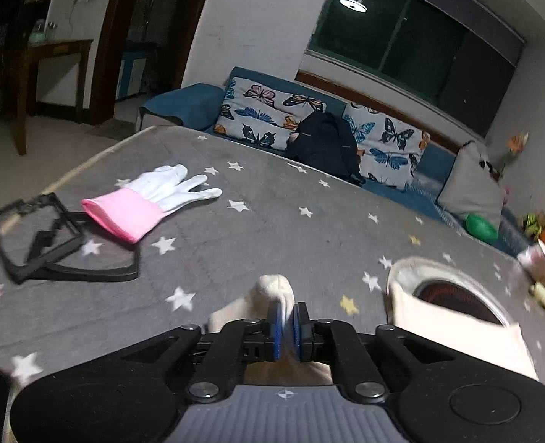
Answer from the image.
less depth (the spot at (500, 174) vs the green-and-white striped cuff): no green-and-white striped cuff in view
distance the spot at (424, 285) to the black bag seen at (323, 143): 1233 mm
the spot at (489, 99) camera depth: 2160 mm
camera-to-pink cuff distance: 257 mm
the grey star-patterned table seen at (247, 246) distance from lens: 306 mm
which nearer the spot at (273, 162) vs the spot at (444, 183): the spot at (273, 162)
